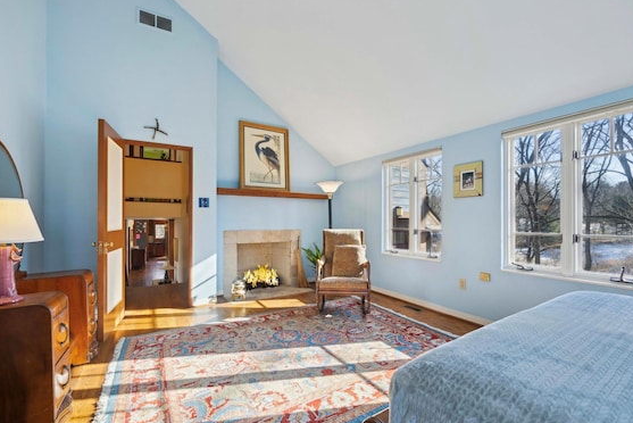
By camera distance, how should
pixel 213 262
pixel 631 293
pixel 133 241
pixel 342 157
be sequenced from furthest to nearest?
pixel 133 241
pixel 342 157
pixel 213 262
pixel 631 293

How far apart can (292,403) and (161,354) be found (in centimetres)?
131

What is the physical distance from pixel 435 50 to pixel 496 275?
7.40 ft

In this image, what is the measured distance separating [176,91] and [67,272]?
2.50 m

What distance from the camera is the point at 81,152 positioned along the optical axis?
3.34 m

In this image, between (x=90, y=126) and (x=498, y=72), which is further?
(x=90, y=126)

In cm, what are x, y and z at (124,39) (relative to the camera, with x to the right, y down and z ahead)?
(-227, -203, 362)

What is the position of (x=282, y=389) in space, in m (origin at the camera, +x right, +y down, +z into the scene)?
(-0.22, 1.16, 1.91)

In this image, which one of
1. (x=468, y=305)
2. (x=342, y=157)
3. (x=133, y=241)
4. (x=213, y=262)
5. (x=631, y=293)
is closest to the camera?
(x=631, y=293)

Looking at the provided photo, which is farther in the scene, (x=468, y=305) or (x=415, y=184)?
(x=415, y=184)

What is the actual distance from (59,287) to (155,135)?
6.91 ft

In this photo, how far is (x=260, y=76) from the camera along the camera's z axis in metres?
4.37

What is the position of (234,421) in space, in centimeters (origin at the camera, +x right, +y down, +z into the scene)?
(-45, 115, 161)

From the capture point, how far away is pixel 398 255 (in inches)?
165

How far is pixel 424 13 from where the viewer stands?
2.51m

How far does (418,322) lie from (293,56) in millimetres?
3423

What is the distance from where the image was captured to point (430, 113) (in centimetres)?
338

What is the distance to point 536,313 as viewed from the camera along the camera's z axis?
141 cm

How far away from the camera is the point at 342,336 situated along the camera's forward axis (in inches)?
110

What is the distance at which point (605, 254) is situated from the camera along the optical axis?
243cm

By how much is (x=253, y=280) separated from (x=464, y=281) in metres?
3.06

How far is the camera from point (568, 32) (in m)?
2.15
